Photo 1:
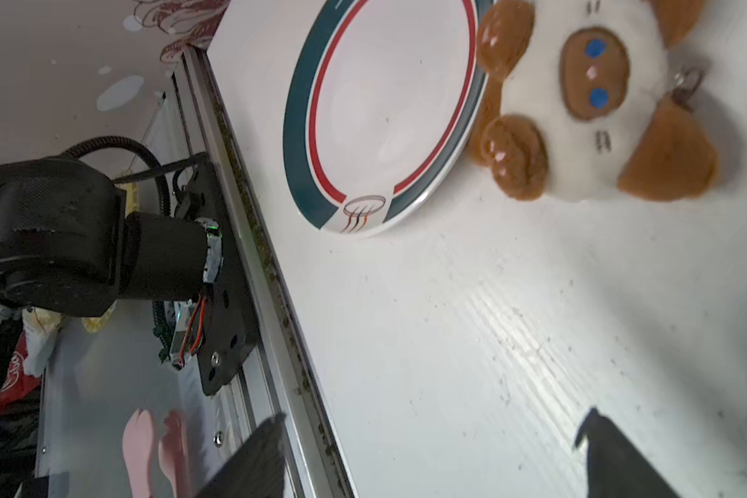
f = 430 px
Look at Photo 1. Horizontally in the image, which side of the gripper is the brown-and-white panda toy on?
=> right
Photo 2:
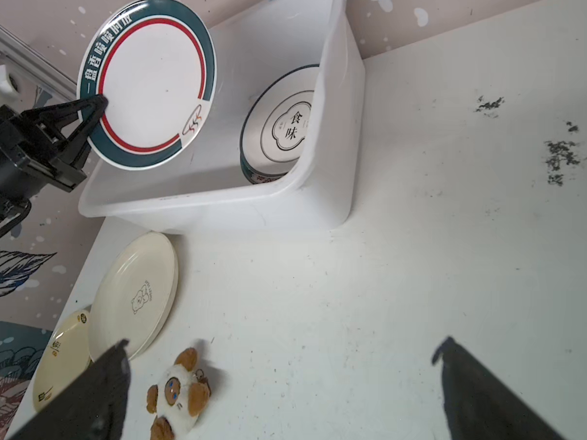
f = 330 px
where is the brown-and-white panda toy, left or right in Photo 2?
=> left
